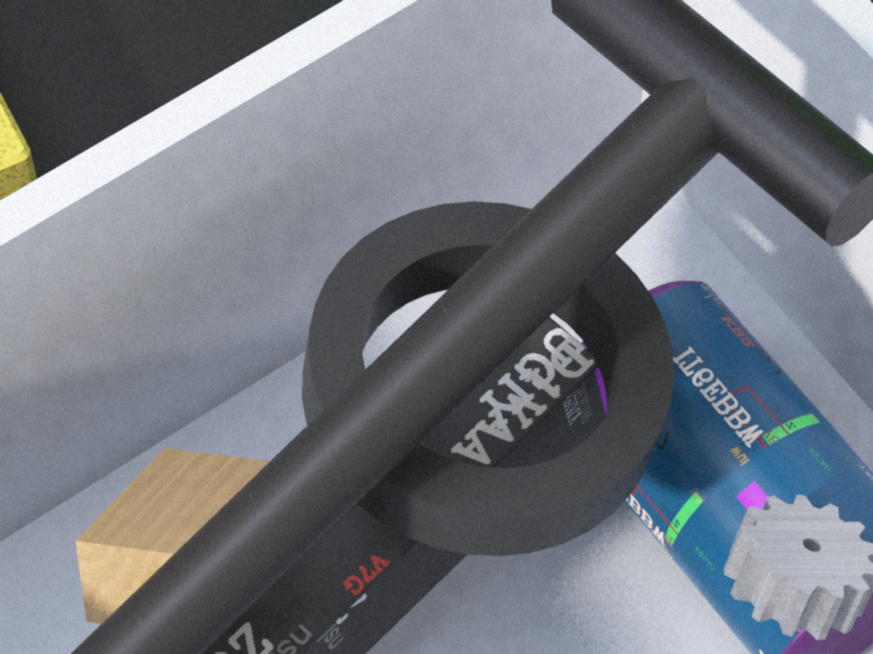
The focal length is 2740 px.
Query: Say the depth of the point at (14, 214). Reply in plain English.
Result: The point at (14, 214) has a depth from the camera of 76.2 centimeters.
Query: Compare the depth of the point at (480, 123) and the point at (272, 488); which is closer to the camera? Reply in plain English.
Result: In the depth comparison of the point at (480, 123) and the point at (272, 488), the closer one is the point at (272, 488).
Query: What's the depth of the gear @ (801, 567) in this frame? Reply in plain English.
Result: The z-distance from the camera to the gear @ (801, 567) is 79.0 centimeters.
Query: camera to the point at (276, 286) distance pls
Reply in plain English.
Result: The point at (276, 286) appears at a camera distance of 88.1 centimeters.
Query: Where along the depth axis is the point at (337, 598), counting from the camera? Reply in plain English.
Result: The point at (337, 598) has a depth from the camera of 80.7 centimeters.
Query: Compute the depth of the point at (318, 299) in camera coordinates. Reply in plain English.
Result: The depth of the point at (318, 299) is 79.8 centimeters.
